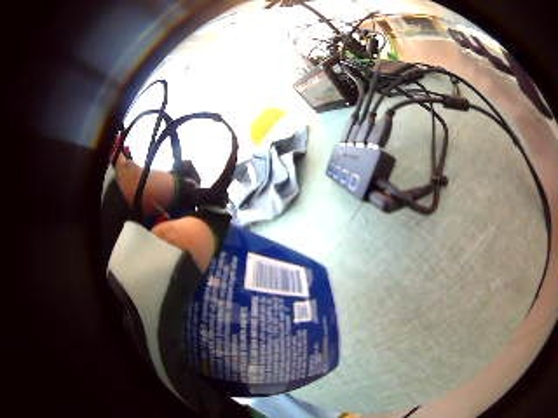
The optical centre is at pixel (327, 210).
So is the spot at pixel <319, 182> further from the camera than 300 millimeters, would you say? No.
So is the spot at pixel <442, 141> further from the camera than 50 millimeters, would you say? Yes.
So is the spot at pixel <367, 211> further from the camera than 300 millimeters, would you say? No.
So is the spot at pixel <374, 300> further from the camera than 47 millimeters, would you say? Yes.
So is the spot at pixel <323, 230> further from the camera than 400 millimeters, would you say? No.
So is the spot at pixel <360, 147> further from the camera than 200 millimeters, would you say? No.
